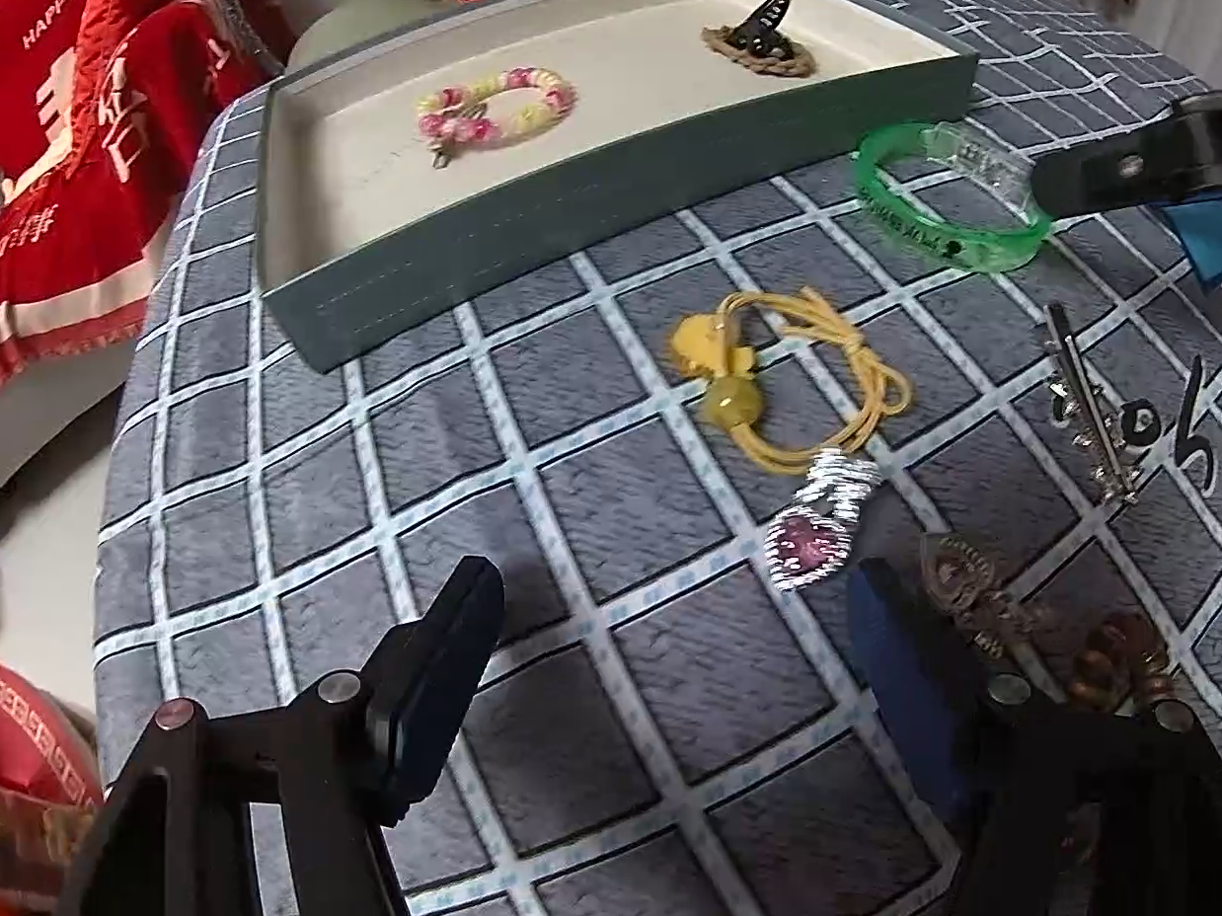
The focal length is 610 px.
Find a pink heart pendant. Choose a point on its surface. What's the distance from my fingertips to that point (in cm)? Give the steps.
Where the fingertips would meet: at (670, 566), depth ~ 13.1 cm
Pink heart pendant: at (816, 522), depth ~ 12.9 cm
Forward = object depth - fingertip depth = 12.9 - 13.1 = -0.2 cm
Right of the fingertips ~ 3.2 cm
Down from the fingertips ~ -1.0 cm
Total distance = sqrt(forward**2 + right**2 + down**2) = sqrt((-0.2)**2 + 3.2**2 + (-1.0)**2) = 3.4 cm
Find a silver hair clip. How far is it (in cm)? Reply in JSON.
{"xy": [1089, 413], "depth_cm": 14.2}
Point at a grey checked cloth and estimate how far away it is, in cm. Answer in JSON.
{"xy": [565, 482], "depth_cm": 14.3}
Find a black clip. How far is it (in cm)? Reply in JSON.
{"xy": [760, 40], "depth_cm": 25.0}
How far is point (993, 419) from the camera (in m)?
0.146
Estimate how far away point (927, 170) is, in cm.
21.4
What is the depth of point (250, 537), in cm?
13.7
